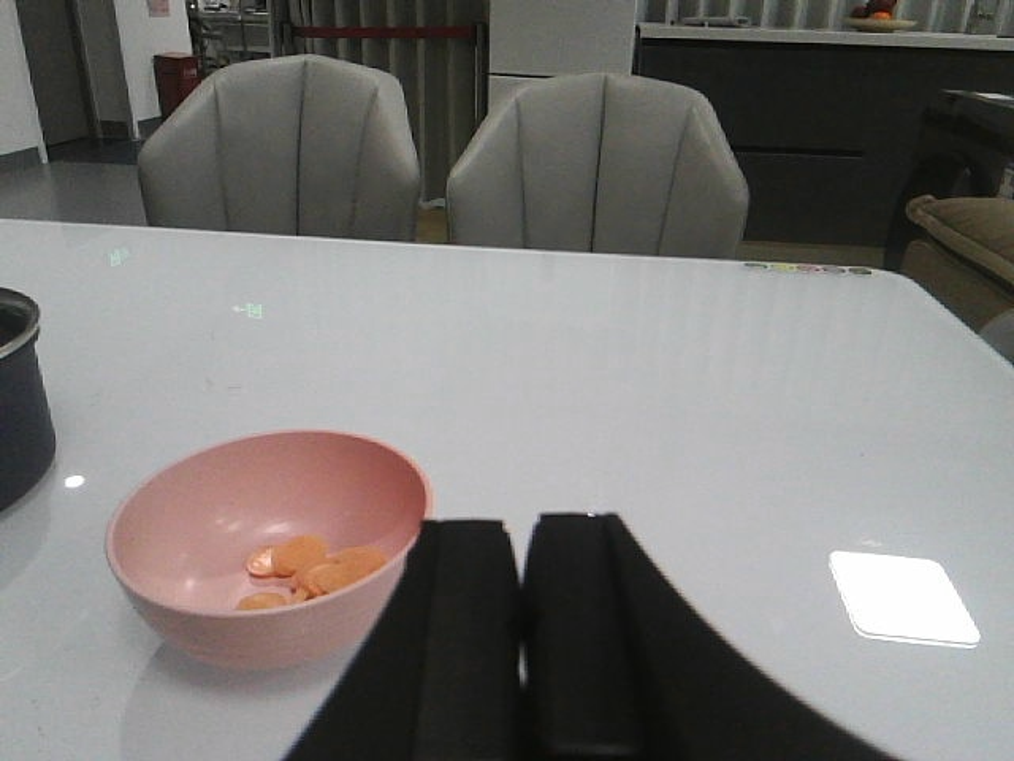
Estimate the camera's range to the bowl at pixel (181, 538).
Looks like 0.362 m.
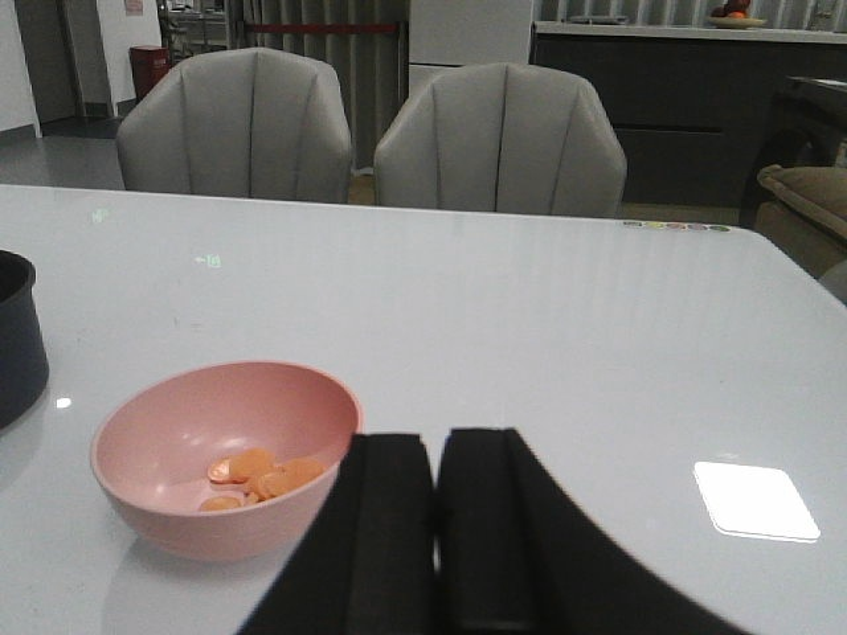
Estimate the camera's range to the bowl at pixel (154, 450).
Looks like 0.363 m.
